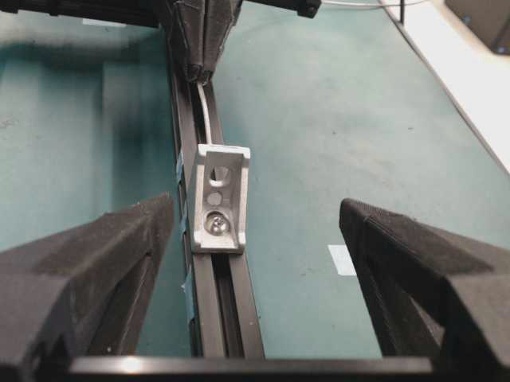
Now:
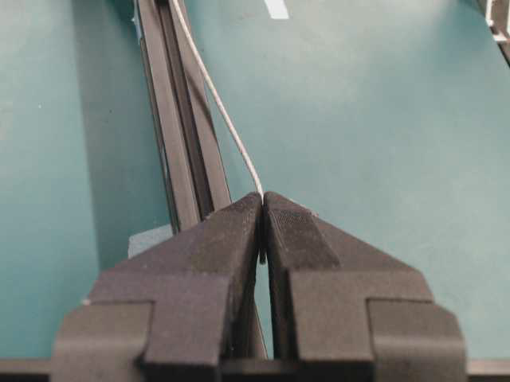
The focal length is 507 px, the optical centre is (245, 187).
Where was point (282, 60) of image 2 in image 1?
[357, 333]
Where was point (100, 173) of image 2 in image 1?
out of view
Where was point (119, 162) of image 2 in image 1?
out of view
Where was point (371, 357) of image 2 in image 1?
moved
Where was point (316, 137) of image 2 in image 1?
out of view
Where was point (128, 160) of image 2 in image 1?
out of view
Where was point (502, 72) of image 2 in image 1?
out of view
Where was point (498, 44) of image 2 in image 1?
out of view
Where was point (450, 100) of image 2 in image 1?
out of view
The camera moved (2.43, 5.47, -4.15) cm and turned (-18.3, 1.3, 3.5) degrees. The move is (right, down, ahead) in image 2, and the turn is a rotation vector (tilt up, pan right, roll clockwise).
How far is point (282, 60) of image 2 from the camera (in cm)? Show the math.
Match in image 1: (357, 333)
Lens distortion: small
Without the rotation = (357, 333) rotated by (18.3, -1.3, -3.5) degrees = (345, 161)
Parallax in y = 161 - 60 = 101 px
Pixels from centre = 161 - 187 = -26 px
Depth = (focal length × move down - pixels from centre × move ahead) / parallax = (507 × 5.47 - (-26) × (-4.15)) / 101 = (2773.29 - 107.9) / 101 = 2665.39 / 101 = 26.4 cm
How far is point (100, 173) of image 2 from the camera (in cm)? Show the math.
Match in image 1: out of view, so can't triangulate
Depth by eye ≈ 21.0 cm
